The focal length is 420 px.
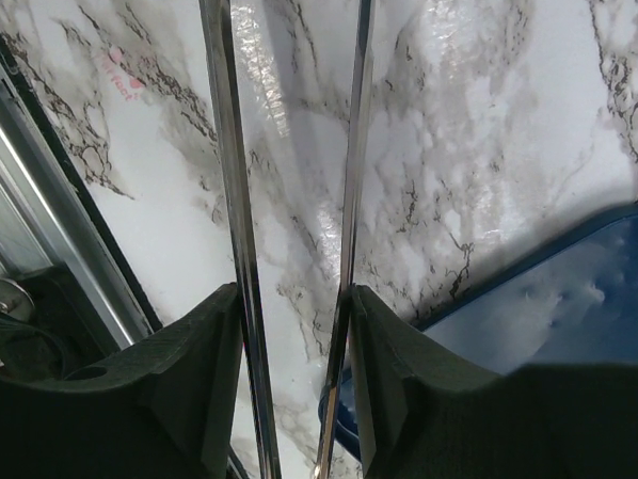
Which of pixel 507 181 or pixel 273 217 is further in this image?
pixel 273 217

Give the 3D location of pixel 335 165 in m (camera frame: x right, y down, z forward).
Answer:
(0.007, -0.030, 0.171)

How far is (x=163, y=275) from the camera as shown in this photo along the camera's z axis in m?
0.21

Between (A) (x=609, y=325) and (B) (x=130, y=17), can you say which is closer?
(B) (x=130, y=17)

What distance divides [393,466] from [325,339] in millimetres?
133

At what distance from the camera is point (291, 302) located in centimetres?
20.4

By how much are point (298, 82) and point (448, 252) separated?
3.69 inches

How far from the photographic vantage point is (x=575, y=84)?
0.15m

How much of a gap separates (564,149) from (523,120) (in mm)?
20

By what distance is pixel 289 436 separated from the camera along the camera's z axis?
24.7 cm

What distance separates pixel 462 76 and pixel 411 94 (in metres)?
0.02

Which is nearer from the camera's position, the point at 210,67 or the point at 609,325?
the point at 210,67

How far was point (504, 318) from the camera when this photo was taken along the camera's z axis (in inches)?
7.38

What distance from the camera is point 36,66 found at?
16.9 cm

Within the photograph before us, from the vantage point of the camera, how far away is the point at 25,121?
18.6 cm

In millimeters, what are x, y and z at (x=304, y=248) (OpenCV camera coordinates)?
(-7, 4, 190)

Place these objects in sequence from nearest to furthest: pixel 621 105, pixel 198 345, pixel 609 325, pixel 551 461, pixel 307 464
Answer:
1. pixel 551 461
2. pixel 198 345
3. pixel 621 105
4. pixel 609 325
5. pixel 307 464

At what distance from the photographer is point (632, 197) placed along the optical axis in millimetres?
160

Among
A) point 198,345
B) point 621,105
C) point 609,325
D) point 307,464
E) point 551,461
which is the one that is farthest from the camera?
point 307,464

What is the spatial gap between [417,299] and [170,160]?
127 mm

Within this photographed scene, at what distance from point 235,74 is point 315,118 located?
3.5 centimetres

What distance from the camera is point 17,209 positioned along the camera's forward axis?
8.00 inches

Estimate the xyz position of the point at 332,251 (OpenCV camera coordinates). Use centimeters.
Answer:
(0.6, 0.5, 18.8)
